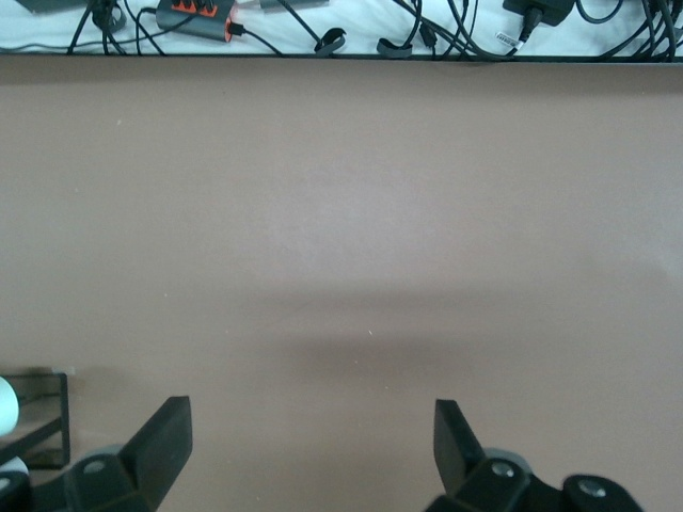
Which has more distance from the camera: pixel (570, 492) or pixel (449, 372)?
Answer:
Pixel (449, 372)
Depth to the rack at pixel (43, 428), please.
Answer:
~52.6 centimetres
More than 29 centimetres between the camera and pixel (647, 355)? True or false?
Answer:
True
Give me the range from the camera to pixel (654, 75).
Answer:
~55.6 centimetres
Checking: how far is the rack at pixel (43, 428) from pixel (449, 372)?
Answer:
~53.7 centimetres
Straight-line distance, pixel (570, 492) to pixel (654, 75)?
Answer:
~66.4 centimetres
